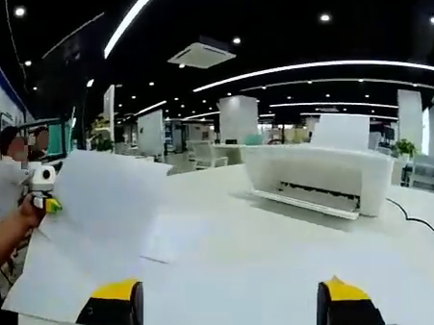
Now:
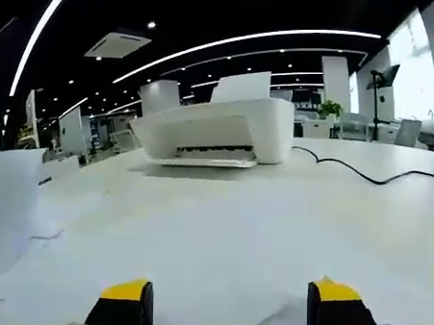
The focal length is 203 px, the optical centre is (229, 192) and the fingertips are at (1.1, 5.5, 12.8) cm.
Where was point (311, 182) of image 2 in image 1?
[406, 243]
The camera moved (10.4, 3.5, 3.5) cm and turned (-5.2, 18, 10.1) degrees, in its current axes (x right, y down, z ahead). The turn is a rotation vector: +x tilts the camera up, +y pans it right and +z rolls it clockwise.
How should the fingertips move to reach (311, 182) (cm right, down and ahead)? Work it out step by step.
In image 1: (406, 243)
Lens distortion: too large to triangulate
Depth by eye ≈ 32.6 cm
Right of the camera ≈ 13.8 cm
Down from the camera ≈ -1.8 cm
Offset = (right, down, depth) - fingertips = (13.8, -1.8, 32.6) - (1.1, 5.5, 12.8) = (12.7, -7.3, 19.8) cm
Would the fingertips close on that exact spot? no
